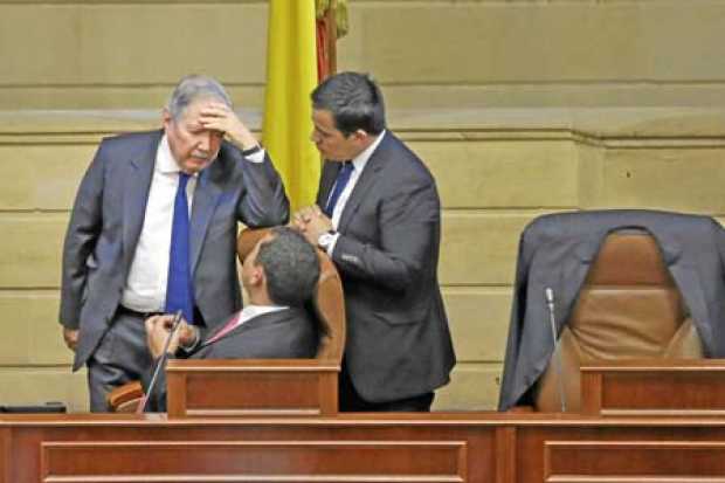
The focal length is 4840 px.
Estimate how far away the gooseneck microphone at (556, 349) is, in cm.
1429.7
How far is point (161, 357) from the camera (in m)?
13.40
